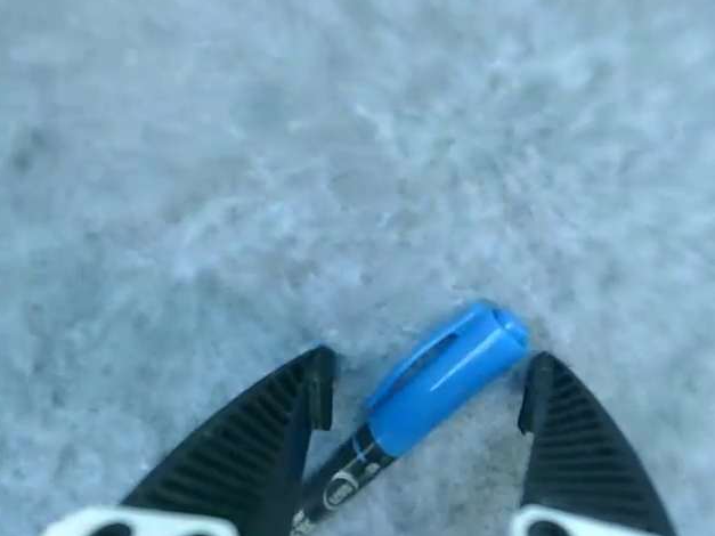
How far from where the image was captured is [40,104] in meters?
0.100

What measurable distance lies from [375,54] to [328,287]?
4.7cm

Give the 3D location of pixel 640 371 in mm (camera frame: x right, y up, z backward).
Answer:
(64, -23, -115)

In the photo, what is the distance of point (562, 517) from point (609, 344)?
0.051 metres

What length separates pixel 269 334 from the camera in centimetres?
11.6

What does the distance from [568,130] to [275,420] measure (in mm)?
78

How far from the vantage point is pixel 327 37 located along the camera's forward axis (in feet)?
0.305

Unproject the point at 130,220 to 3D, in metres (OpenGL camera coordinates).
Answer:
(-0.047, 0.010, -0.107)

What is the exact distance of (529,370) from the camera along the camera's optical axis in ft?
0.375

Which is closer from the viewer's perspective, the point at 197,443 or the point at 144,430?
the point at 197,443

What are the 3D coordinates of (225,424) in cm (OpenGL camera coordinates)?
(-2.5, -2.9, -9.7)

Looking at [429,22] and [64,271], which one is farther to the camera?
[64,271]

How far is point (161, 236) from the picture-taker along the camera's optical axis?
10.8cm

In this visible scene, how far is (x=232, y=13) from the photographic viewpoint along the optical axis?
0.303 ft

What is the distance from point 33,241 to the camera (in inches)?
4.34

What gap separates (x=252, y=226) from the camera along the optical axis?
4.19 inches

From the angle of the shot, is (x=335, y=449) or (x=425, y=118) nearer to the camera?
(x=425, y=118)

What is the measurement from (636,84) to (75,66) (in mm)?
103

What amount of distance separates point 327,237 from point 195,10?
48mm

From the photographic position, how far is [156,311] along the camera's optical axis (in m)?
0.115

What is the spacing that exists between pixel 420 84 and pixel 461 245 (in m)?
0.033
